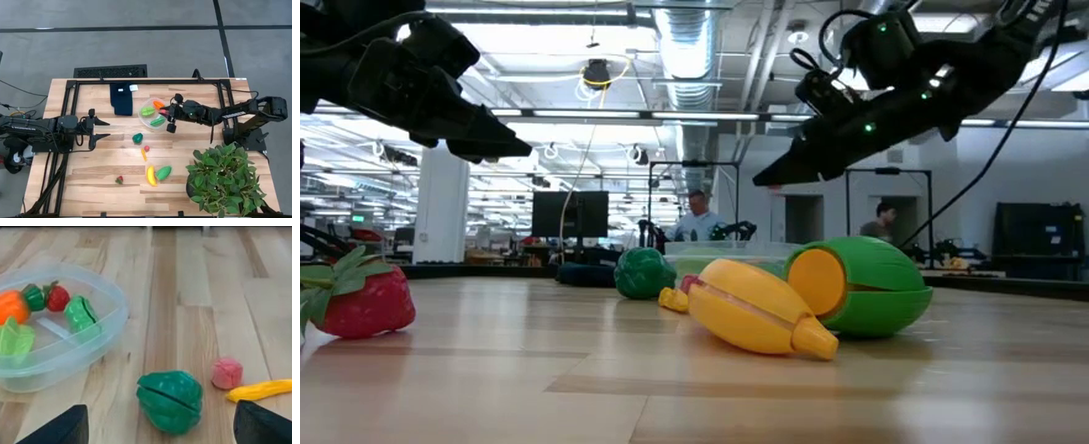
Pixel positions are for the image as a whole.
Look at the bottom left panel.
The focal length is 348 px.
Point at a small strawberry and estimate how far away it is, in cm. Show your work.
Position in the image: (58, 297)
Opposite edges: (55, 281), (59, 310)
Apparent size = sqrt((59 - 55)^2 + (310 - 281)^2) = 29 px
True size: about 3.6 cm
Distance = focal length * true size / apparent size = 348 * 3.6 / 29 = 43.2 cm
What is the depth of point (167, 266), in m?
0.530
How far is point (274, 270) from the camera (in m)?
0.508
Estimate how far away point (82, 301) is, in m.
0.380
